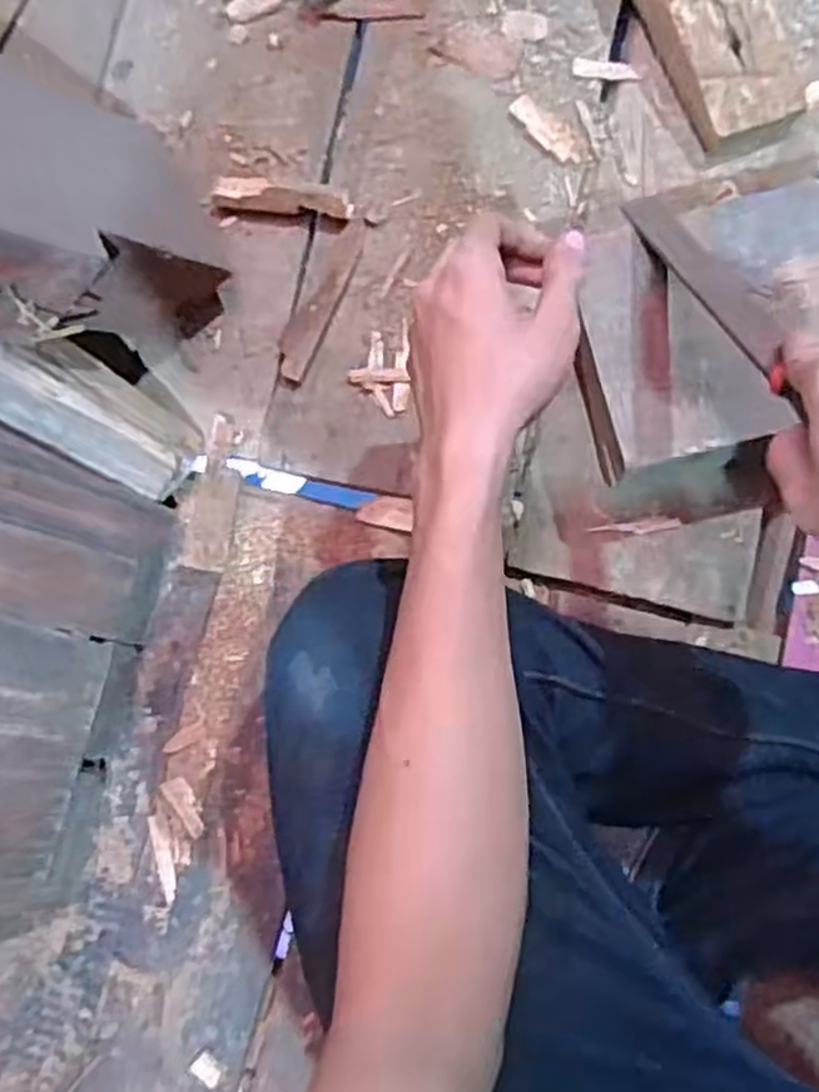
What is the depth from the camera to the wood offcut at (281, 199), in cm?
60.8
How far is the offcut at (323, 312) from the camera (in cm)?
60.6
